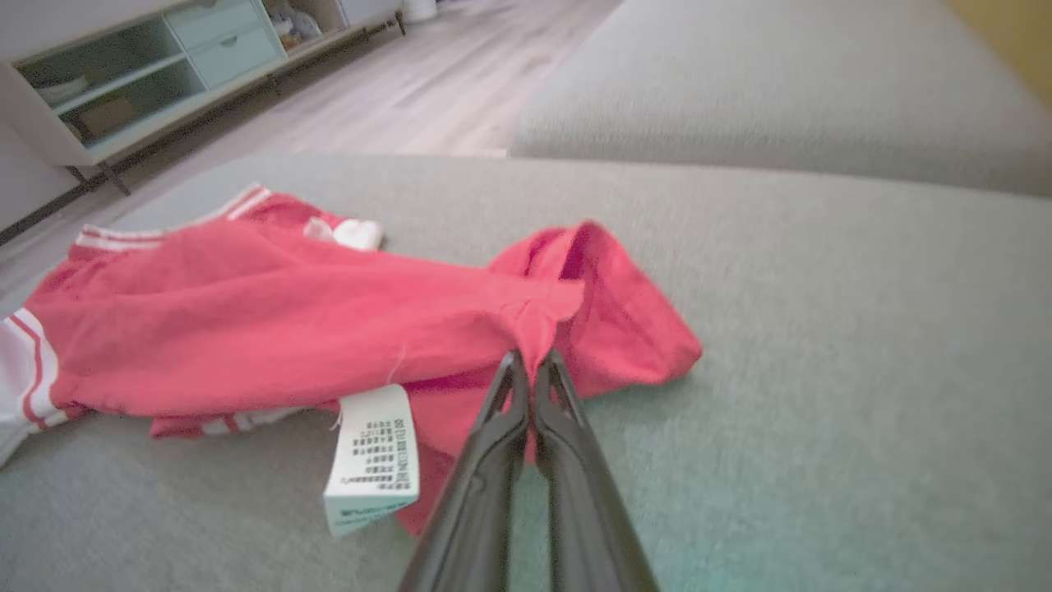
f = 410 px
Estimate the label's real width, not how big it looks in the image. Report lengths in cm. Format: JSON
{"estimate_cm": 2.4}
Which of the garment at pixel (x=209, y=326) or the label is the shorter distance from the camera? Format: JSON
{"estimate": "label"}
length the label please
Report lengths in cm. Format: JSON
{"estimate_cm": 3.9}
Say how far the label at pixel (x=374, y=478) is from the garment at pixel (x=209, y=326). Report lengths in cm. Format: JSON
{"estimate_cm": 11.9}
